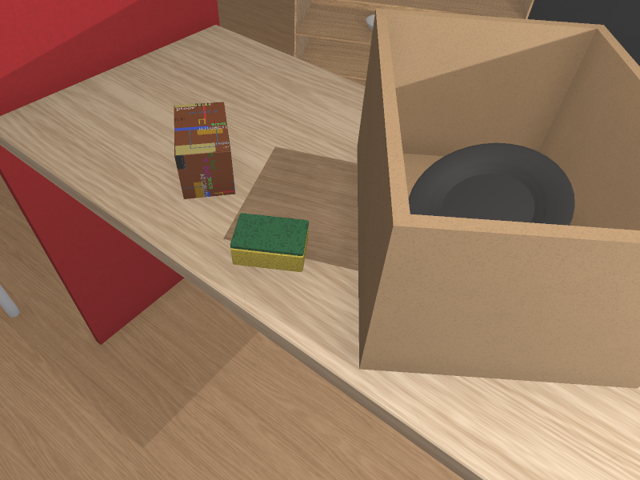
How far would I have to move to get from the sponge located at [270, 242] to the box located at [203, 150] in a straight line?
16.2 centimetres
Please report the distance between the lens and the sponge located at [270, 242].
56.8 centimetres
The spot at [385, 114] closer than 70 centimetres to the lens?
yes
